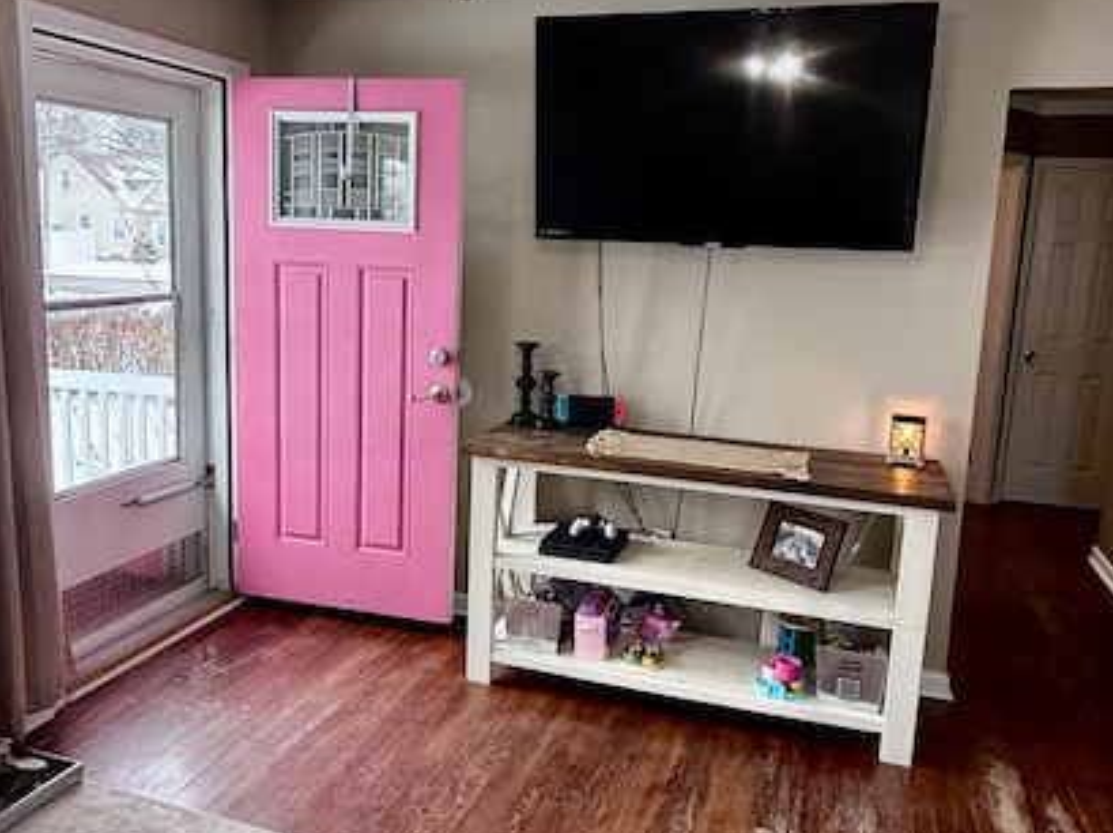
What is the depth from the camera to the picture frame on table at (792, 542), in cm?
292.4
